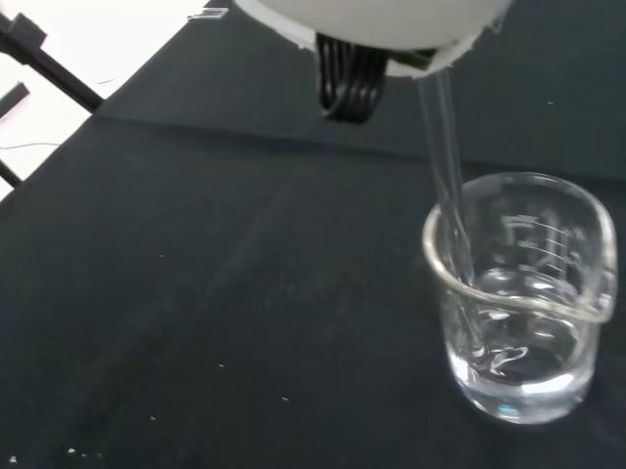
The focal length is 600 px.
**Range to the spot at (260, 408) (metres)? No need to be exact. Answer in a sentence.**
From the lens, the spot at (260, 408) is about 0.32 meters away.

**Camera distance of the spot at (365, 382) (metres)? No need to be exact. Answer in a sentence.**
Judging by eye, the spot at (365, 382) is 0.31 meters from the camera.

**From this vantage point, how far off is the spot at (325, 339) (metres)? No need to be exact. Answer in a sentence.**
The scene depth at the spot at (325, 339) is 0.33 meters.

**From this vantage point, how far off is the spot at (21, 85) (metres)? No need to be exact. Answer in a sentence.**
Along the camera's viewing axis, the spot at (21, 85) is 2.26 meters out.

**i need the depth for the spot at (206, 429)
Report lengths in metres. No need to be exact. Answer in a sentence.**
The estimated depth of the spot at (206, 429) from the camera is 0.32 meters.

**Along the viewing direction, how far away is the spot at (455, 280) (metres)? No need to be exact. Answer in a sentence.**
From the lens, the spot at (455, 280) is about 0.22 meters away.

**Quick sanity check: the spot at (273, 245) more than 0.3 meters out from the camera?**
yep

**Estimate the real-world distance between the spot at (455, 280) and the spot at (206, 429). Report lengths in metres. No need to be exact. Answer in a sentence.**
distance from the spot at (455, 280) to the spot at (206, 429) is roughly 0.17 meters

